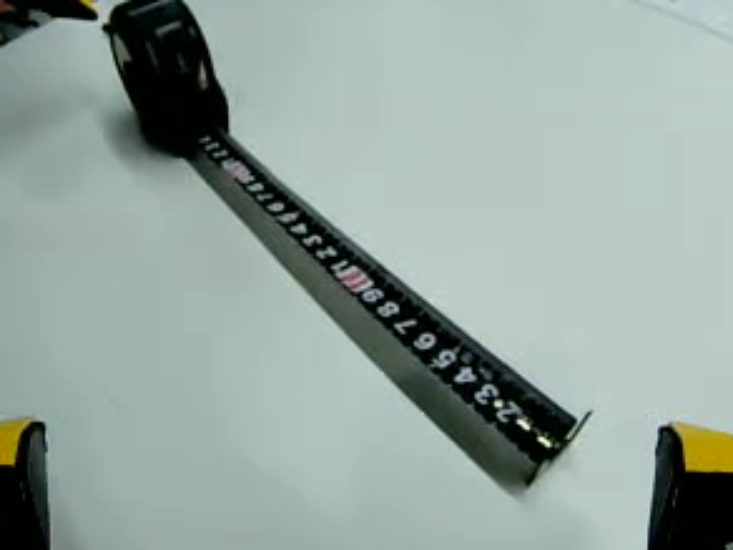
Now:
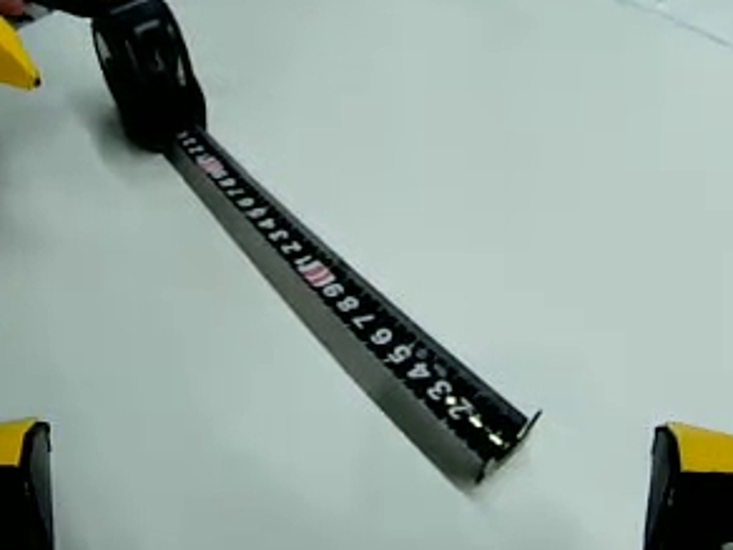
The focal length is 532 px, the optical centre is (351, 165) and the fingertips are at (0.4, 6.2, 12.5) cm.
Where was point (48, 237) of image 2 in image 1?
[62, 240]
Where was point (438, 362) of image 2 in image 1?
[483, 366]
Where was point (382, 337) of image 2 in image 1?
[426, 342]
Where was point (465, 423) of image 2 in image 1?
[514, 425]
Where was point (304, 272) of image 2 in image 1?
[342, 277]
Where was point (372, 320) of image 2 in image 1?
[414, 325]
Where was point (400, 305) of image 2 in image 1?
[441, 309]
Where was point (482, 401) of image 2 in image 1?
[530, 403]
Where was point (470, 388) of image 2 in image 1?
[517, 390]
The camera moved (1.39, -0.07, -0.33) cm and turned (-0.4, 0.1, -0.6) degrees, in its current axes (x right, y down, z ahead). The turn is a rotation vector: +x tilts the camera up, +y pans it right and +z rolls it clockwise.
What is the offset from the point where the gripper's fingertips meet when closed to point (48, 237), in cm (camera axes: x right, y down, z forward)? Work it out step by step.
In image 1: (62, 240)
Lens distortion: too large to triangulate
Depth ≈ 24.9 cm
Right of the camera ≈ -16.1 cm
Down from the camera ≈ 3.8 cm
Offset = (right, down, depth) − fingertips = (-16.1, 3.8, 24.9) − (0.4, 6.2, 12.5) = (-16.5, -2.4, 12.4) cm
Would closing now pinch that exact spot? no
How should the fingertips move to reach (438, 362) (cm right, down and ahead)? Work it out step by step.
In image 1: (483, 366)
Lens distortion: too large to triangulate
Depth ≈ 17.5 cm
Right of the camera ≈ 3.0 cm
Down from the camera ≈ 6.9 cm
Offset = (right, down, depth) − fingertips = (3.0, 6.9, 17.5) − (0.4, 6.2, 12.5) = (2.6, 0.7, 5.0) cm
Would closing now pinch that exact spot? no
